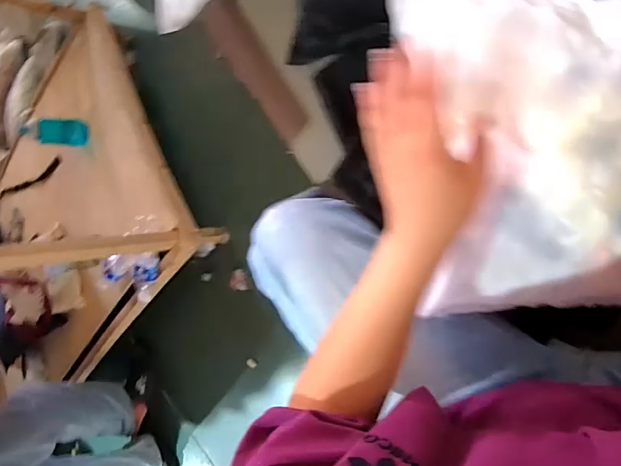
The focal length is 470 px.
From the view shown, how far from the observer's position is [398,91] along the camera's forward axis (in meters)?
0.341

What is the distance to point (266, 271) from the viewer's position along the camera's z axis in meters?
0.579

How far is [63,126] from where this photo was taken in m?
1.259

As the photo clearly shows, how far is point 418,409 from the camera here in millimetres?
372

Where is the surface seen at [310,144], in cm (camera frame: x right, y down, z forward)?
(-0.2, -13.7, 73.1)

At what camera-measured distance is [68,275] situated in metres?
1.325

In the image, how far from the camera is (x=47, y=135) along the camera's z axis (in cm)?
122.7

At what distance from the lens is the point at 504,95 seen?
352 mm

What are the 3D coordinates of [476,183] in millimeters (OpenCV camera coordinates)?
(128, -38, 348)

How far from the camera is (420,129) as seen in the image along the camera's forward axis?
336mm

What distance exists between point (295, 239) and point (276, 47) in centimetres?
36.5

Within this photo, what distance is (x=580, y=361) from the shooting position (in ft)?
1.540

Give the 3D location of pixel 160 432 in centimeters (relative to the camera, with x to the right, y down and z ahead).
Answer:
(-55.6, 68.9, 150.6)
